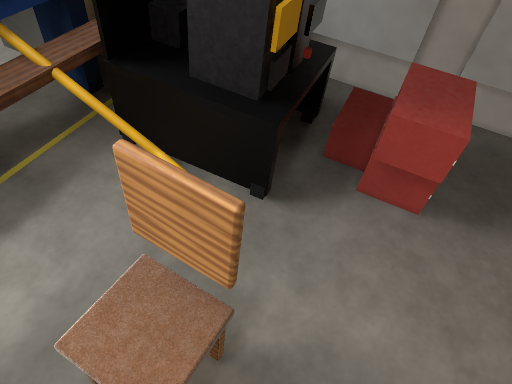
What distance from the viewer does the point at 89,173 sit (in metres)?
2.55

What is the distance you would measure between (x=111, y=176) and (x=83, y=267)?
2.322ft

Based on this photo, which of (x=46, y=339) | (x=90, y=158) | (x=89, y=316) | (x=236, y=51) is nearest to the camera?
(x=89, y=316)

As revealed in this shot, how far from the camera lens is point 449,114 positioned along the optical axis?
7.104 feet

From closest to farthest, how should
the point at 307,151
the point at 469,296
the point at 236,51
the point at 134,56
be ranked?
the point at 236,51
the point at 469,296
the point at 134,56
the point at 307,151

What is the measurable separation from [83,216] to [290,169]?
56.44 inches

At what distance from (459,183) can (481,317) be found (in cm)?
110.4

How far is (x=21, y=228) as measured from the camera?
7.252 feet

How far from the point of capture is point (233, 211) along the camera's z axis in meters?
1.01

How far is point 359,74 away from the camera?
3.56 m

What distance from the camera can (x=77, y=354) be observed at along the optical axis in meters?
1.33

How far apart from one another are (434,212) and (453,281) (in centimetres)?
54.3

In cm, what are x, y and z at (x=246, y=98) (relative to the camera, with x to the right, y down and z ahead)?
(-5.6, -55.3, 221.4)

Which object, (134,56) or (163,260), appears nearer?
(163,260)

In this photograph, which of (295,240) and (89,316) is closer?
(89,316)

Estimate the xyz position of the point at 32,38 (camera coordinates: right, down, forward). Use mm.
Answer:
(-1955, -1343, 3278)

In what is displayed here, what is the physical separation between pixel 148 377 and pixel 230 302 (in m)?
0.76

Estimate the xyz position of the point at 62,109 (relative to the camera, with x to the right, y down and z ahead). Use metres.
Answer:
(-1.540, -0.657, 2.982)

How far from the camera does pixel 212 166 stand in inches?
100.22

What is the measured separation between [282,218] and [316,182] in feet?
1.44

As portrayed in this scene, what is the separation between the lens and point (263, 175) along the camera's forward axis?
7.816 feet

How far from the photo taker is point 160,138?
2.60 m

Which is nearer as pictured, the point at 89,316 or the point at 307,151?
the point at 89,316
